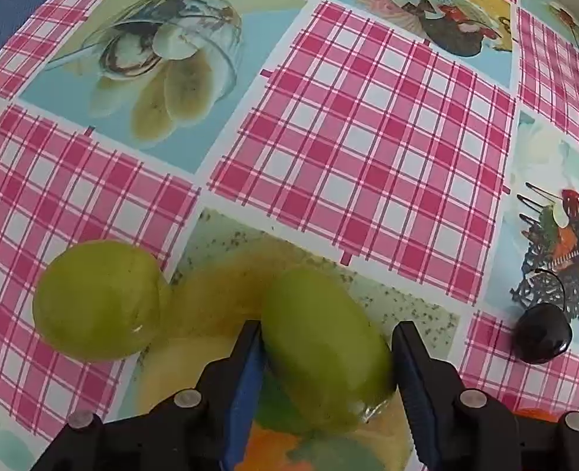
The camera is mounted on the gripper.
Question: If you measured from the camera, how much farther would the spot at pixel (178, 143) be than the spot at pixel (159, 292)?
Answer: It's 0.034 meters farther away.

Question: Range to the spot at pixel (375, 452)?
Answer: 0.121 meters or so.

Question: If I'm looking through this camera, how far away is the spot at pixel (155, 77)?
Answer: I'd estimate 0.150 meters.

Question: What distance separates the spot at pixel (444, 430) from the camera?
Answer: Maybe 0.065 meters.

Question: How far into the scene is the spot at pixel (39, 216), counting from the camera?
Answer: Somewhere near 0.129 meters.

Question: What's the range from the camera to the spot at pixel (371, 68)?
Answer: It's about 0.163 meters away.

